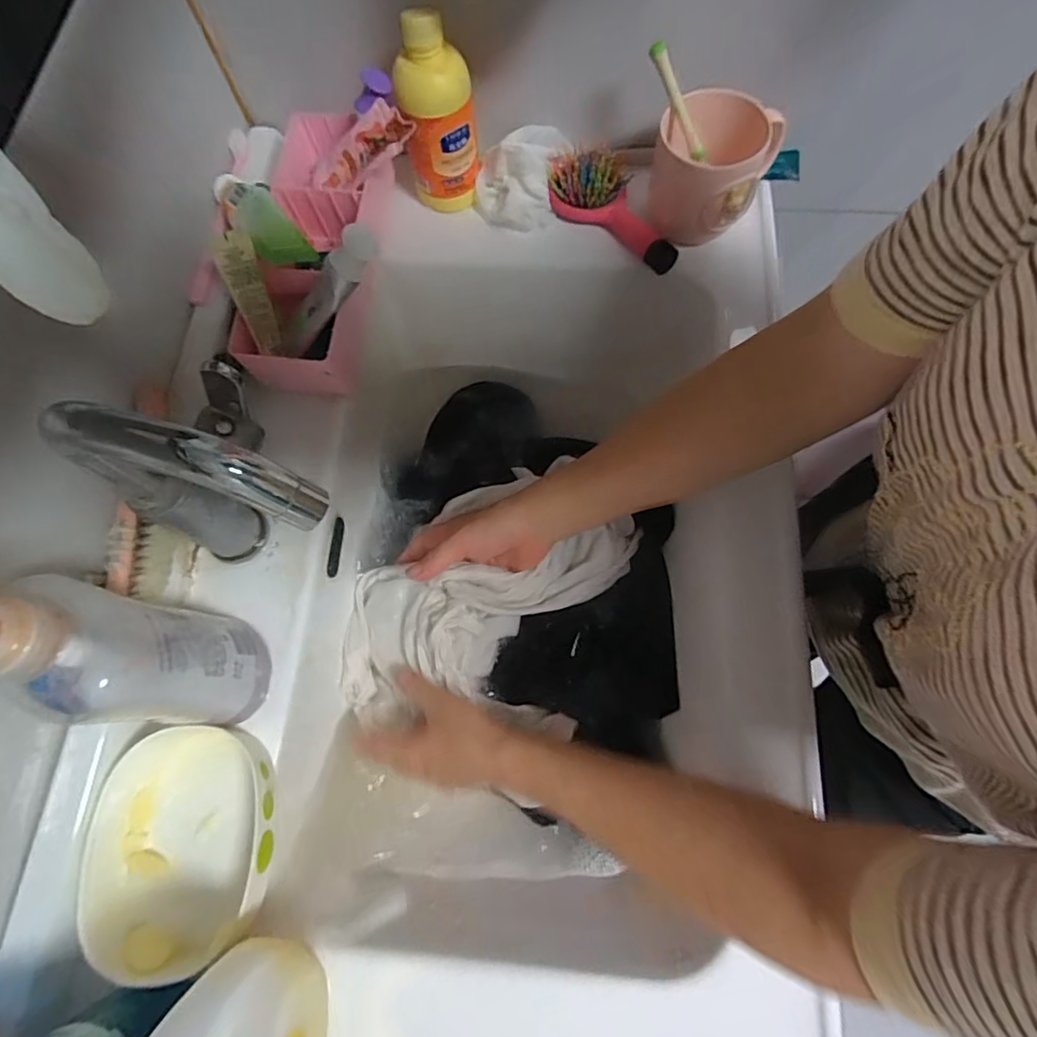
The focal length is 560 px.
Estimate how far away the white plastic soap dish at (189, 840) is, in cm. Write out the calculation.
Edges: (175, 726), (175, 983)
True span ≈ 16.5 cm
Span in pixels = 983 − 726 = 257 px
Depth = focal length × true span ÷ span in pixels = 560 × 16.5 ÷ 257 = 36.0 cm
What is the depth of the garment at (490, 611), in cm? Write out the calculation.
Edges: (355, 715), (632, 520)
True span ≈ 29.7 cm
Span in pixels = √((632 − 355)² + (715 − 520)²) = 339 px
Depth = focal length × true span ÷ span in pixels = 560 × 29.7 ÷ 339 = 49.1 cm
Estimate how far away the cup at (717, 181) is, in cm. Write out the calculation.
Edges: (704, 88), (703, 245)
True span ≈ 13.2 cm
Span in pixels = √((704 − 703)² + (245 − 88)²) = 157 px
Depth = focal length × true span ÷ span in pixels = 560 × 13.2 ÷ 157 = 47.1 cm
